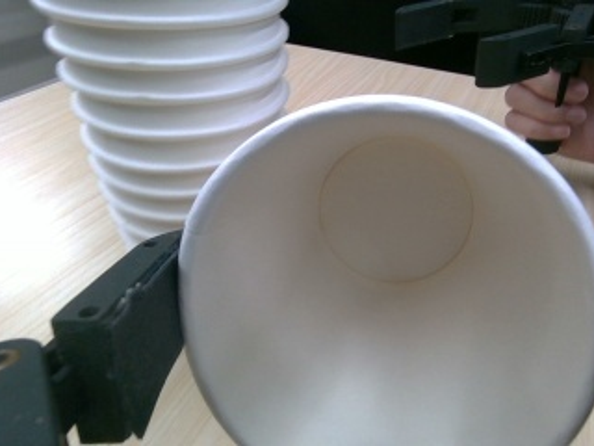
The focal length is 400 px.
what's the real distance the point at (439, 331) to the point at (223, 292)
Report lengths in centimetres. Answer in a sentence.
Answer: Between the point at (439, 331) and the point at (223, 292), the distance is 5.5 centimetres.
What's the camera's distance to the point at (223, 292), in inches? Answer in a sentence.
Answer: The camera is separated from the point at (223, 292) by 3.4 inches.
